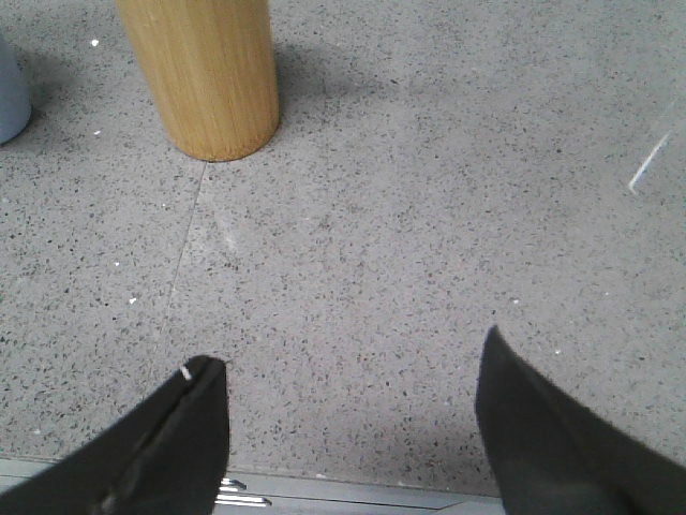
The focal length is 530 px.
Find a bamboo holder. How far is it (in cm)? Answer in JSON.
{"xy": [204, 50], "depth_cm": 27.4}
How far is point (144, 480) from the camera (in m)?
0.074
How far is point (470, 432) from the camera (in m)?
0.270
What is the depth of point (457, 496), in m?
0.256
